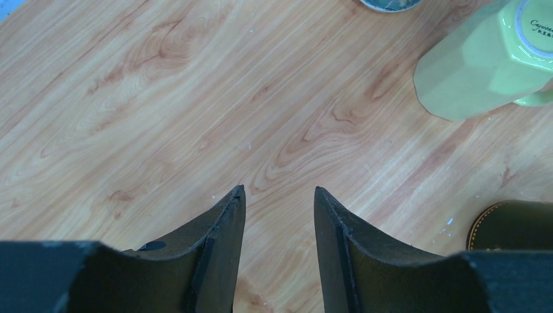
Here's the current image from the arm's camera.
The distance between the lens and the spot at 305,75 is 29.9 centimeters.
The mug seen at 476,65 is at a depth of 21.3 centimeters.
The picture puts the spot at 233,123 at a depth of 29.6 centimeters.
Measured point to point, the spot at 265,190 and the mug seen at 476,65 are 20.9 centimeters apart.
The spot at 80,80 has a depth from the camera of 30.3 centimeters.
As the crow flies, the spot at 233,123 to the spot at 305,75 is 9.2 centimeters.
